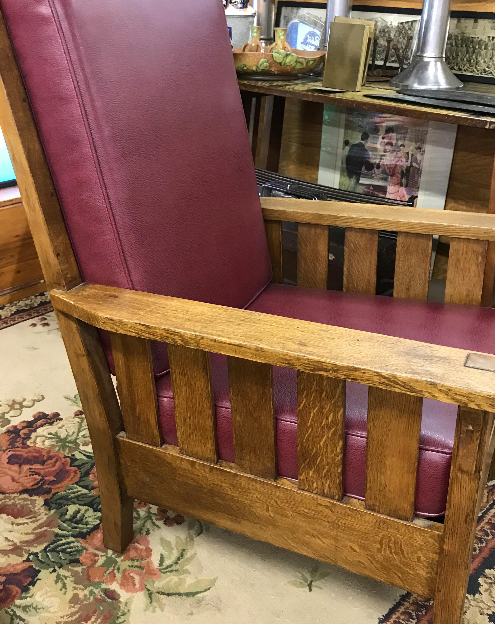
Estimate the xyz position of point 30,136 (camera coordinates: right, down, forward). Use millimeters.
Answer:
(-309, -249, 909)

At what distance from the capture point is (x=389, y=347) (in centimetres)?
76

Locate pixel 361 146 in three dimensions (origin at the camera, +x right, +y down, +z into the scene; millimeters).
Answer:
(363, -526, 2010)

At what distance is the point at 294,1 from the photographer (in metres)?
2.08

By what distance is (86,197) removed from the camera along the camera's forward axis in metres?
0.93

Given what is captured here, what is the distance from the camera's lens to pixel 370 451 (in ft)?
2.69

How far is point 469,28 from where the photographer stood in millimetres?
1716

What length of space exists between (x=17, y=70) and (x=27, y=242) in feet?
4.30

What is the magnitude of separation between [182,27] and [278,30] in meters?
0.74

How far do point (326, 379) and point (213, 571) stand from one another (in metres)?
0.52

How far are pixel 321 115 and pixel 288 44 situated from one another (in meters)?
0.27

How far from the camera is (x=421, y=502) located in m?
0.84

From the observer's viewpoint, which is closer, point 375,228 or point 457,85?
point 375,228

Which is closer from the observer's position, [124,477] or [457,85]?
[124,477]

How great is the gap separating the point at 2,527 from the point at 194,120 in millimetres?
856

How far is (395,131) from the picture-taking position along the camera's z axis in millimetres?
1900

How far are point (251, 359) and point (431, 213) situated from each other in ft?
1.90

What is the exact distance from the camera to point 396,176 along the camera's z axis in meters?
1.94

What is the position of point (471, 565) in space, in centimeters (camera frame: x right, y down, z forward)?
(41, 46, 113)

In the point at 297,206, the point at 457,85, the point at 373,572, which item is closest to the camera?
the point at 373,572

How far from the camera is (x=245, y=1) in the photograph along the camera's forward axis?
196cm

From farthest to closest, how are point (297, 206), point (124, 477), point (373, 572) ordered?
point (297, 206) > point (124, 477) > point (373, 572)
